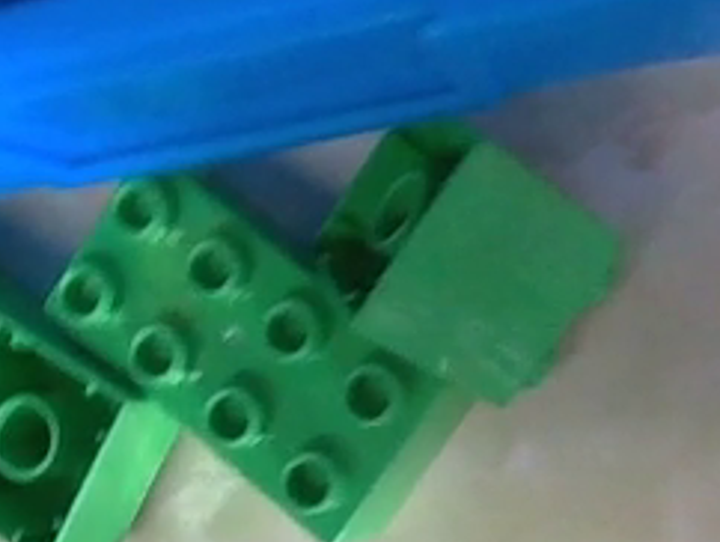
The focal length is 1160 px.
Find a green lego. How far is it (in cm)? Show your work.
Position in the image: (185, 296)
Edges: (99, 226), (411, 485)
Span in the image = √((411 − 99)² + (485 − 226)²) = 405 px
Physical span ≈ 6.4 cm
Depth = focal length × physical span / span in the image = 1160 × 6.4 / 405 = 18.3 cm
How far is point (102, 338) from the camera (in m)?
0.184
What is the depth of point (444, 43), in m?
0.139
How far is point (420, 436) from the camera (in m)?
0.174
